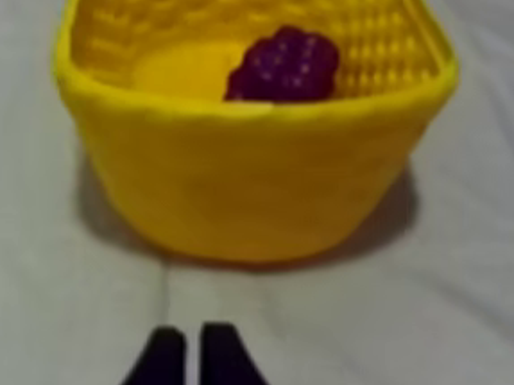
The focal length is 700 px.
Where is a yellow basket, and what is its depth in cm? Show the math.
Position in the image: (244, 179)
Edges: (56, 59), (439, 107)
Apparent span = sqrt((439 - 56)^2 + (107 - 59)^2) = 386 px
Actual span: about 16.0 cm
Distance = focal length * actual span / apparent span = 700 * 16.0 / 386 = 29.0 cm
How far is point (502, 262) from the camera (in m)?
0.35
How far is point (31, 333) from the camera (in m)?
0.31
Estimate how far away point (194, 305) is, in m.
0.32
